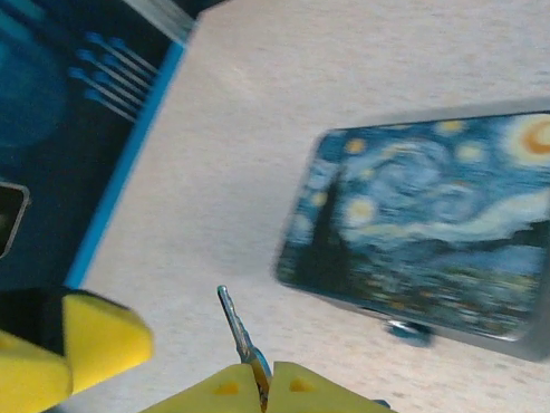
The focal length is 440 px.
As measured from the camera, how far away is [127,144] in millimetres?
826

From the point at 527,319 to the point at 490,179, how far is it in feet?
0.26

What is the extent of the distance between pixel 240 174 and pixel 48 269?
1.411ft

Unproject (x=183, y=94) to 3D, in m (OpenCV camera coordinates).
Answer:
(-0.154, -0.188, 0.737)

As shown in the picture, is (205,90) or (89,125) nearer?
(205,90)

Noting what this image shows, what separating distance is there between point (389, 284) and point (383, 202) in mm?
56

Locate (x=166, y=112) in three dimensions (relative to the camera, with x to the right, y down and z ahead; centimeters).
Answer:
(-18.6, -16.2, 75.2)

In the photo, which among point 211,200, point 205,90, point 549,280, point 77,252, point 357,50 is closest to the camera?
point 549,280

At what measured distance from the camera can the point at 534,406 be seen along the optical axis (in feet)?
0.82

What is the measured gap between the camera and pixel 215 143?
603mm

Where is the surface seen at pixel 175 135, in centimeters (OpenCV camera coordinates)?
(-15.8, -11.2, 69.3)

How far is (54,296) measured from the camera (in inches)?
9.57

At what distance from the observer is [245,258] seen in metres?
0.47

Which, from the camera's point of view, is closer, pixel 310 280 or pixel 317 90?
pixel 310 280

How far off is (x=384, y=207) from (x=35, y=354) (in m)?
0.21

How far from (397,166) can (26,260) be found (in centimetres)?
66.0

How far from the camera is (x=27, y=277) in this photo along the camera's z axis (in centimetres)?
71.3

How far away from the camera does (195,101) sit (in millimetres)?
699

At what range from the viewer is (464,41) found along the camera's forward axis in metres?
0.40

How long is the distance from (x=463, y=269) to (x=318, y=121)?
11.12 inches

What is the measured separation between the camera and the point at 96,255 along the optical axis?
70.2cm

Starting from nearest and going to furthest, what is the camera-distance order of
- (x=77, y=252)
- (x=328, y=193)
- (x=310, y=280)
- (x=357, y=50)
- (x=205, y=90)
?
(x=310, y=280), (x=328, y=193), (x=357, y=50), (x=205, y=90), (x=77, y=252)

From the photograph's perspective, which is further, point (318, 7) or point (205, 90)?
point (205, 90)
